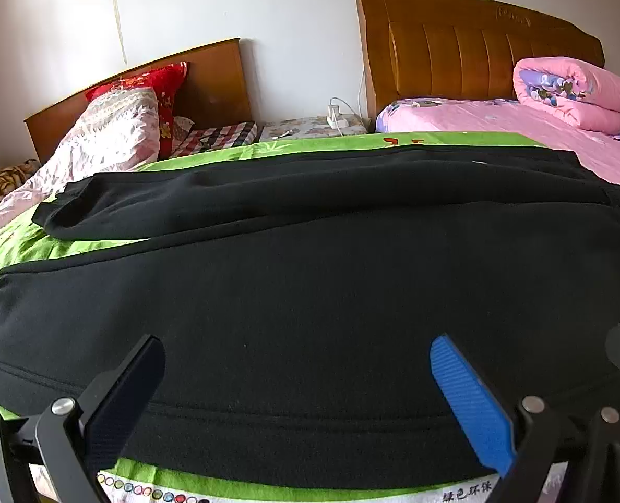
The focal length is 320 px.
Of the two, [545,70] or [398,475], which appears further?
[545,70]

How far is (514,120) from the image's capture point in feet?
3.250

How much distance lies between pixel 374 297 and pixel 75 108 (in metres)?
2.035

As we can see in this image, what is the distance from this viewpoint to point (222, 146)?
1270 millimetres

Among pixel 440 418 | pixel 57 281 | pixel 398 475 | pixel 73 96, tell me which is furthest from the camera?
pixel 73 96

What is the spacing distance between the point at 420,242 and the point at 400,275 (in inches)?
1.81

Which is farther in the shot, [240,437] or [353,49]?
[353,49]

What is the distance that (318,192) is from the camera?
30.0 centimetres

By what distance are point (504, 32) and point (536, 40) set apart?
253 mm

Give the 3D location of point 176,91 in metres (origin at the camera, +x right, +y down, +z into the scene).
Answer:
(-0.657, -0.795, 1.368)

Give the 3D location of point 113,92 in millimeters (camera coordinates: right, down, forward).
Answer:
(-926, -758, 1196)

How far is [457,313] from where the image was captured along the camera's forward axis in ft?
0.632

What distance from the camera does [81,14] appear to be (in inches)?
43.59

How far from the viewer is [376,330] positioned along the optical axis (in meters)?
0.191

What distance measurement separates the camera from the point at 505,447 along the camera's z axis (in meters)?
0.058

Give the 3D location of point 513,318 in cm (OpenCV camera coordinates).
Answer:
(13.5, 4.5, 18.2)

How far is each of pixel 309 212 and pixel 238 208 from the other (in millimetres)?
68

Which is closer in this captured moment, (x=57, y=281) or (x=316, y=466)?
(x=316, y=466)

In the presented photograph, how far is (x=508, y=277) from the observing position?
0.693ft

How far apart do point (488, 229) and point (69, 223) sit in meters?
0.508

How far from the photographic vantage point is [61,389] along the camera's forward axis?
163 mm

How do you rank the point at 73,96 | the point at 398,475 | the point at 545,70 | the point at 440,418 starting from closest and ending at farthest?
the point at 398,475
the point at 440,418
the point at 545,70
the point at 73,96

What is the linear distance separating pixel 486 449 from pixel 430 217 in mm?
243
